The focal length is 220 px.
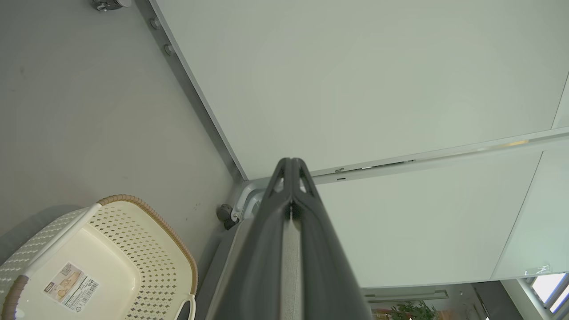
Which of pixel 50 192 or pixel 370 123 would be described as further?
pixel 370 123

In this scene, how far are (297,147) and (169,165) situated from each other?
452 millimetres

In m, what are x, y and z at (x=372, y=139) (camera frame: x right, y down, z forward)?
(0.323, -0.048, 0.801)

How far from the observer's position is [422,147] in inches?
31.28

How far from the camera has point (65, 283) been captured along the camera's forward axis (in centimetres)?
36.8

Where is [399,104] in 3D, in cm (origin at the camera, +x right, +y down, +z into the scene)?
(38.1, -15.9, 71.5)

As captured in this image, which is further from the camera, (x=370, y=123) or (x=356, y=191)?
(x=356, y=191)

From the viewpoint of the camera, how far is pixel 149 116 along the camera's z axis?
63.2cm

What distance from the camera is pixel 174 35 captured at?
0.68m

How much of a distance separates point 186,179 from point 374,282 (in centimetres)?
130.2

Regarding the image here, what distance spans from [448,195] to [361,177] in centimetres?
38.6

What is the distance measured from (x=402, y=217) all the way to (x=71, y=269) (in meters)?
1.13

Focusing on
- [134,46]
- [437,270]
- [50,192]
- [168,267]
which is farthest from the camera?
[437,270]

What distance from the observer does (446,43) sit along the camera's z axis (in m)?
0.60

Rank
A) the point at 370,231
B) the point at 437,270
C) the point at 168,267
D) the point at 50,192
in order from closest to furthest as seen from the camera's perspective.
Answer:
the point at 50,192, the point at 168,267, the point at 370,231, the point at 437,270

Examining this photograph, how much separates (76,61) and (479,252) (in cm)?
177.1

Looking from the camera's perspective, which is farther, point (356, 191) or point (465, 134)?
point (356, 191)

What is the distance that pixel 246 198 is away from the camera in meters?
0.96

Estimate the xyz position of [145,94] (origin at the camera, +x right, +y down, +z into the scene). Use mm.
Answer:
(-411, -172, 634)

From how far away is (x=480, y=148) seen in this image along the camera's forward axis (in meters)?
0.78

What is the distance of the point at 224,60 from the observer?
0.70 m

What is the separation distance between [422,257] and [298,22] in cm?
130.1

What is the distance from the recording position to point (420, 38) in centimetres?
60.2
